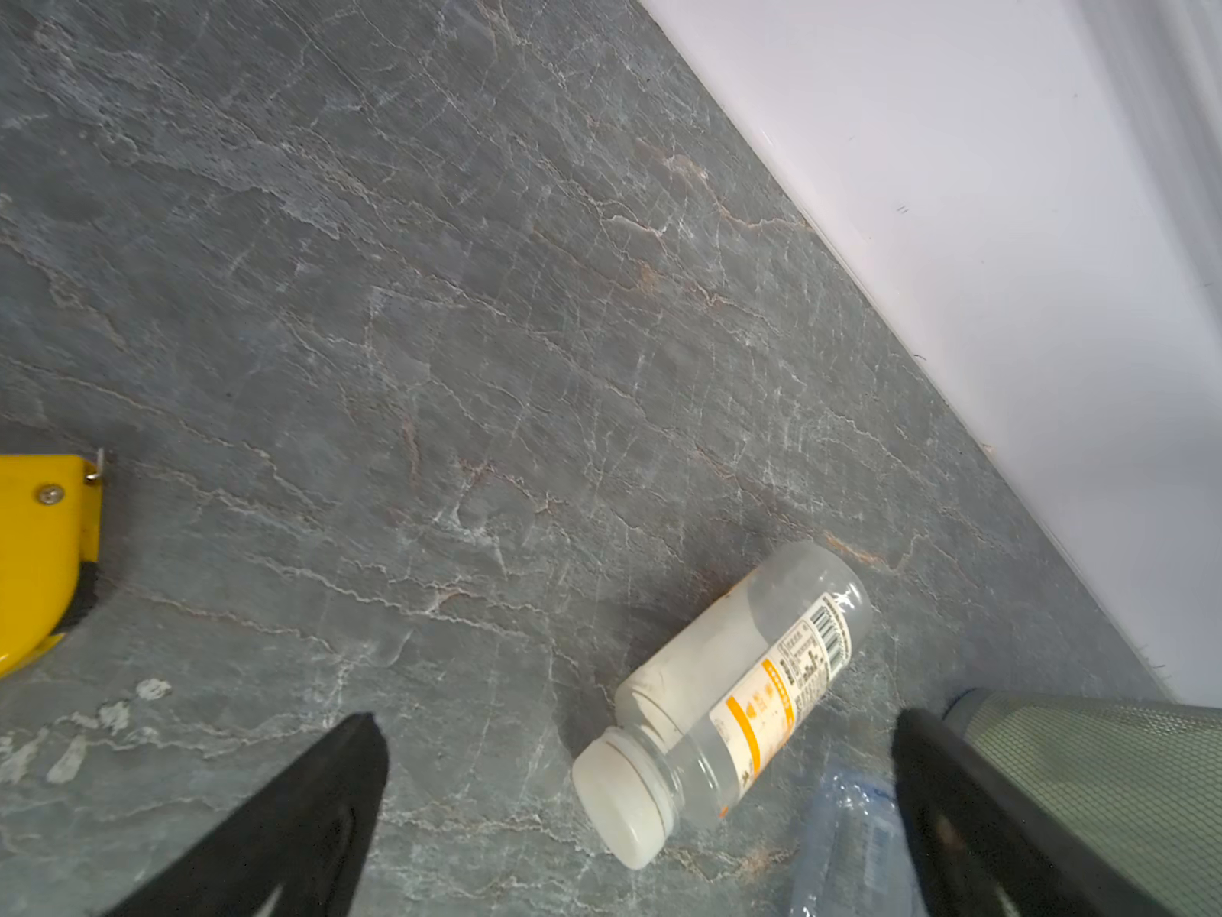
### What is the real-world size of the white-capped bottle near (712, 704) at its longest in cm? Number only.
15.0

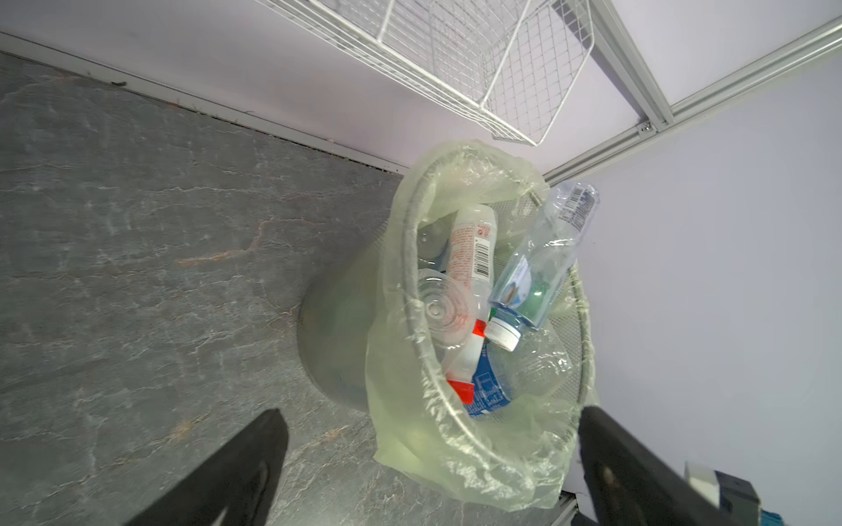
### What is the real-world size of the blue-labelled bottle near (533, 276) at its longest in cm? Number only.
18.2

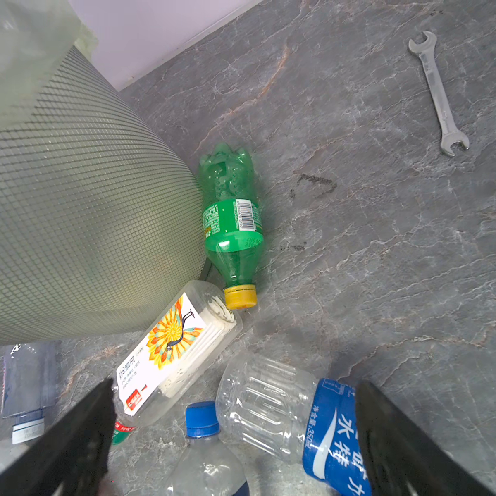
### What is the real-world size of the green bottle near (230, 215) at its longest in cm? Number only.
16.8

